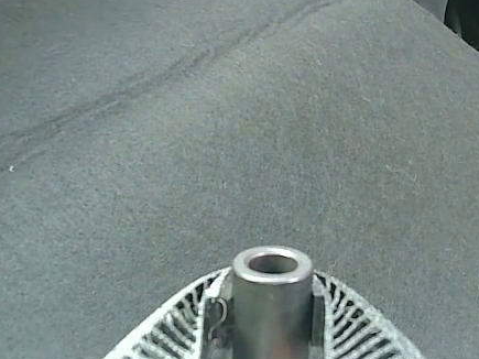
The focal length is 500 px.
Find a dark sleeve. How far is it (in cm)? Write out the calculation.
Position in the image: (270, 346)
Edge pixels: (230, 327), (311, 330)
Size in the image = √((311 - 230)² + (330 - 327)²) = 81 px
Actual size ≈ 2.0 cm
Depth = focal length · actual size / size in the image = 500 · 2.0 / 81 = 12.3 cm
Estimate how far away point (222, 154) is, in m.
0.266
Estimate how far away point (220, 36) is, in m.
0.325
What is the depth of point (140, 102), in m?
0.273
